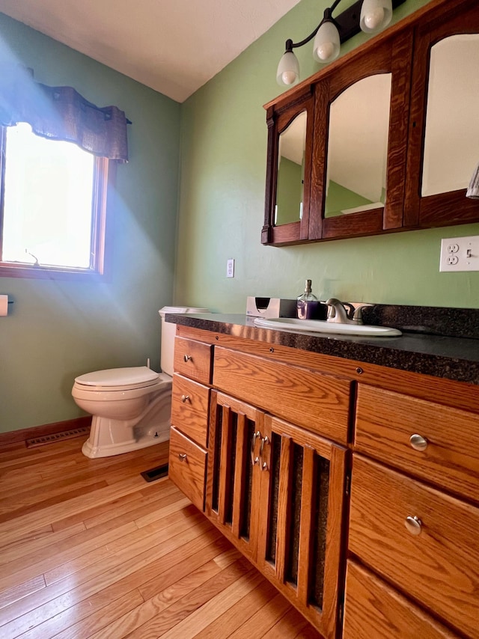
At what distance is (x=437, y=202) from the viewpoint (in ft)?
3.21

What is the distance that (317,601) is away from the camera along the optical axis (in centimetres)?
79

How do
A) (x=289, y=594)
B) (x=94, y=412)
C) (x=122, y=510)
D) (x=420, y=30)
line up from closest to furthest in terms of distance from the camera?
1. (x=289, y=594)
2. (x=420, y=30)
3. (x=122, y=510)
4. (x=94, y=412)

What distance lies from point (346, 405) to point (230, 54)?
2191mm

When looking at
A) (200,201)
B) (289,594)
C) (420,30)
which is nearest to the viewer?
(289,594)

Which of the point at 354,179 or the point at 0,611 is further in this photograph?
the point at 354,179

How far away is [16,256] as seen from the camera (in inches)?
72.7

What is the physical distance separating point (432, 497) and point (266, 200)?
140cm

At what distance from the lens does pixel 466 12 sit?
0.94 metres

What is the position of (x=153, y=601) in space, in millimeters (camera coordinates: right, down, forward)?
(-269, 876, 936)

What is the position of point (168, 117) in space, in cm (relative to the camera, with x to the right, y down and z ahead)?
(-55, -158, 235)

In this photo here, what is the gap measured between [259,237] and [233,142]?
27.2 inches

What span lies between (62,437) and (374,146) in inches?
91.5

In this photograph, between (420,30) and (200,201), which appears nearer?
(420,30)

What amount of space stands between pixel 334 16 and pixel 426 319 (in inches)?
54.0

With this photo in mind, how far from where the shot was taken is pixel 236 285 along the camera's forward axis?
1844mm

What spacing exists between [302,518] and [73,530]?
0.98 meters

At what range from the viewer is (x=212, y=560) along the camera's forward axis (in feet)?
3.60

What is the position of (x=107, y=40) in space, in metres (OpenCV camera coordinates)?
(-0.80, -1.69, 1.82)

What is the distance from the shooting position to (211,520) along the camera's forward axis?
114 centimetres

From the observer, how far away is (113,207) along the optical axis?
213 cm

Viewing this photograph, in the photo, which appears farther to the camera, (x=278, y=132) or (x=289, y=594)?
(x=278, y=132)

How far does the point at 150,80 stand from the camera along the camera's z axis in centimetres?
215
